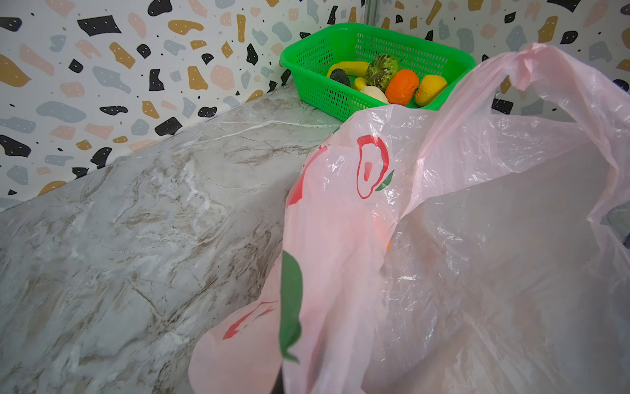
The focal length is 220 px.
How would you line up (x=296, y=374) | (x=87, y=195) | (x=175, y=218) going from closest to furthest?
(x=296, y=374) → (x=175, y=218) → (x=87, y=195)

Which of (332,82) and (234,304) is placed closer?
(234,304)

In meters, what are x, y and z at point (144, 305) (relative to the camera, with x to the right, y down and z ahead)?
(-0.229, 0.128, 0.302)

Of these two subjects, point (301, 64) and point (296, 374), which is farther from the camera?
point (301, 64)

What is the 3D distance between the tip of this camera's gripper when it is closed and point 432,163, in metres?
0.191

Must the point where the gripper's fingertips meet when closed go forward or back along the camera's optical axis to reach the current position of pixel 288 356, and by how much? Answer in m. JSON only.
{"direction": "back", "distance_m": 0.024}

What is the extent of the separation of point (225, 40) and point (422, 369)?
0.657 m

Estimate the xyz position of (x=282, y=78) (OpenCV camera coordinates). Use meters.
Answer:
(-0.086, -0.345, 0.641)

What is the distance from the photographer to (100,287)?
31.8 centimetres

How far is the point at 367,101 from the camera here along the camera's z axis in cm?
39.7

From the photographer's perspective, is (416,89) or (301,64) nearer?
(416,89)

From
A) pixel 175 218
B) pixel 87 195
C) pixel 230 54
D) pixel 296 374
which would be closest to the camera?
pixel 296 374

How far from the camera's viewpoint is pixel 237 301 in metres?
0.299

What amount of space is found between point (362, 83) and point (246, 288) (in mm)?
478

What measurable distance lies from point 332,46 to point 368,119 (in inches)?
20.56

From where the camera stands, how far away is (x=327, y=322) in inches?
4.61

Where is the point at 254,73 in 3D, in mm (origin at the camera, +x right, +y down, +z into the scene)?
(-150, -327, 583)

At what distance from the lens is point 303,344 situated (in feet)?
0.252

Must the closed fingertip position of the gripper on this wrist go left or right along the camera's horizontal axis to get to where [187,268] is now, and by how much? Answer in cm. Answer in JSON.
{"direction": "left", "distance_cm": 18.4}

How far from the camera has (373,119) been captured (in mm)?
195

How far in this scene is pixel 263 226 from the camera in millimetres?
361

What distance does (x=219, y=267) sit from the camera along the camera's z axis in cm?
32.6

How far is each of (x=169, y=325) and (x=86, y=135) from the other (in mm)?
413

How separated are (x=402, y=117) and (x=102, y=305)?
1.427 ft

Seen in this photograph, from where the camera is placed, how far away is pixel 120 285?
0.317 metres

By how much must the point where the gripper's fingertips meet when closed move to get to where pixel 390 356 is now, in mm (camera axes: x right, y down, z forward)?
(87, 105, 147)

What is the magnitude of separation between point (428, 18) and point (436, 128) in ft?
1.929
